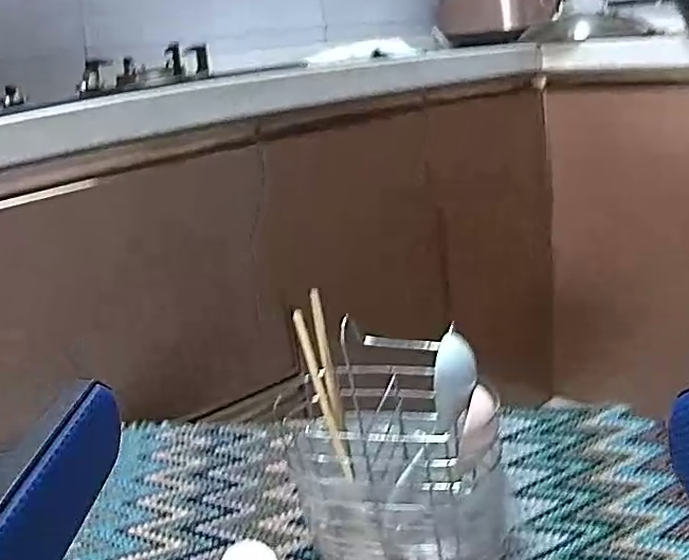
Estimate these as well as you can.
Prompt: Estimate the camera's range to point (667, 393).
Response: 1.105 m.

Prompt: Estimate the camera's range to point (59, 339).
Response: 0.647 m.

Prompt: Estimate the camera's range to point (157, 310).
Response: 0.718 m.

